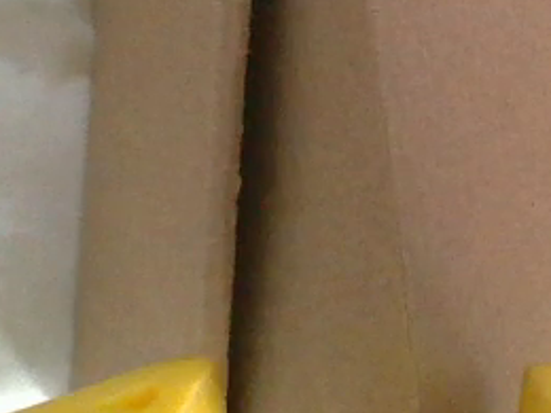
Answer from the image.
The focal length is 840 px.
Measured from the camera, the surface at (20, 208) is 0.153 m away.
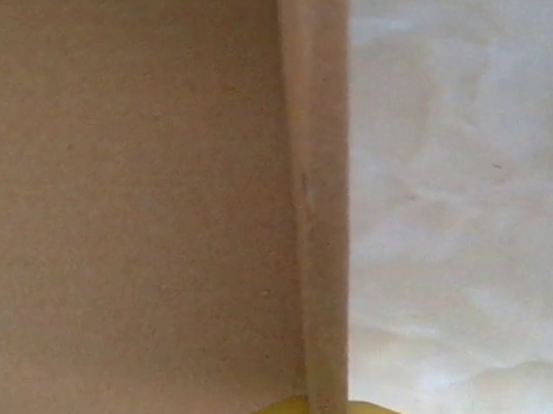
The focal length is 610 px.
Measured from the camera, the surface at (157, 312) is 0.124 m away.
